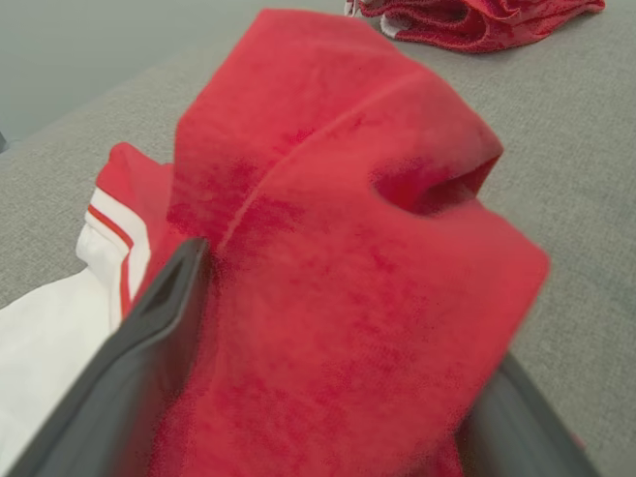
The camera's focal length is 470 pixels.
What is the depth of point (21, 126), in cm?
67.0
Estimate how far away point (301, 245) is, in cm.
8.4
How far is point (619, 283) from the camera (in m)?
0.20
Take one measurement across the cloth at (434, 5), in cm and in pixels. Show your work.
Real span ~ 21.3 cm
Edges: (344, 8), (603, 0)
Apparent span = sqrt((603 - 344)**2 + (8 - 0)**2) = 259 px
